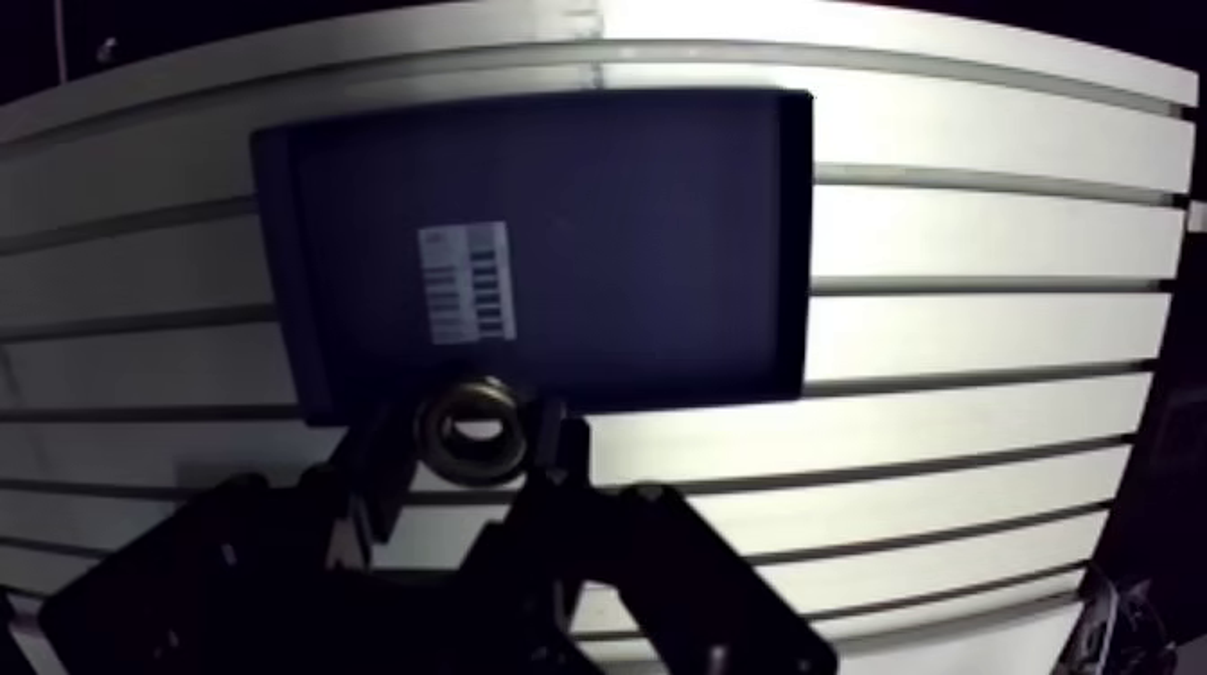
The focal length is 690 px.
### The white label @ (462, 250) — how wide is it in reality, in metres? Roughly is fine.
0.04

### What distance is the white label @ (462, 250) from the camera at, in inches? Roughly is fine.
11

